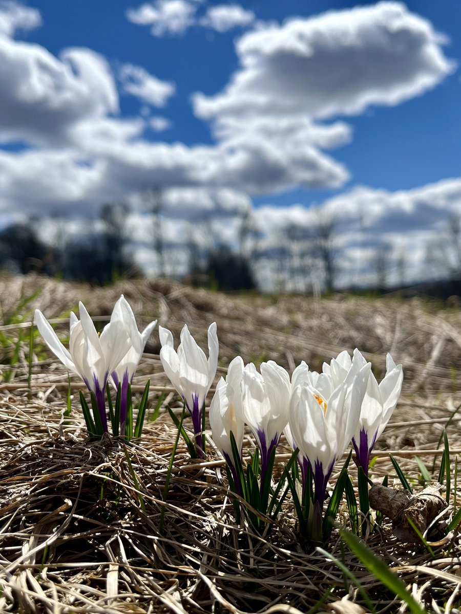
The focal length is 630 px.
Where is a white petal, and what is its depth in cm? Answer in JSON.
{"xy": [212, 352], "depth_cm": 26.1}
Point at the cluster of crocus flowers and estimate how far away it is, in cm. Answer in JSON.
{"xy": [244, 399], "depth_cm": 24.3}
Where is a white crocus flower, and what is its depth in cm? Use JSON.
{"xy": [326, 420], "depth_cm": 22.9}
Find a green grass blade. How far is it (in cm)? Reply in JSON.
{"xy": [171, 467], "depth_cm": 26.3}
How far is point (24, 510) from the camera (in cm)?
26.4
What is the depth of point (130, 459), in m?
0.268
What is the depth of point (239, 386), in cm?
24.3
